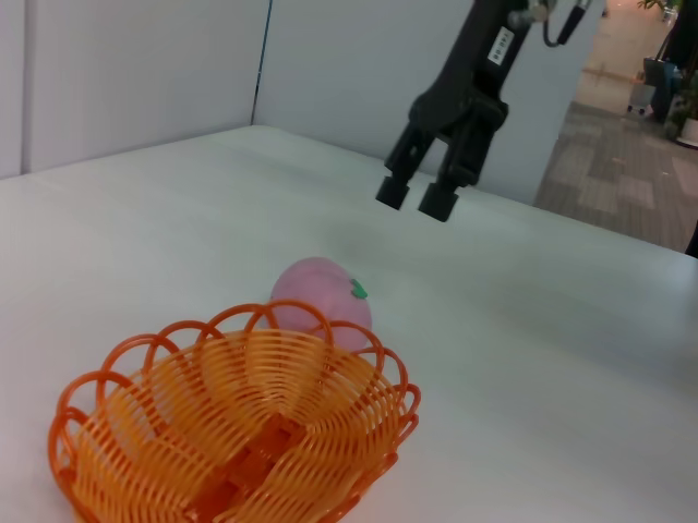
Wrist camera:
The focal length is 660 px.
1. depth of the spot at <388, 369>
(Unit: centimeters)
about 38.3cm
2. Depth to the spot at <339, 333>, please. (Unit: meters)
about 0.359m
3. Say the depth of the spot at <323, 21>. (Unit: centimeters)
about 81.2cm
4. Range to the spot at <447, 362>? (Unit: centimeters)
about 40.7cm
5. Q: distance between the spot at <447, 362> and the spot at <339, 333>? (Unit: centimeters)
about 8.5cm
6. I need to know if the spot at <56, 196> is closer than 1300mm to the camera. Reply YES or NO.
YES
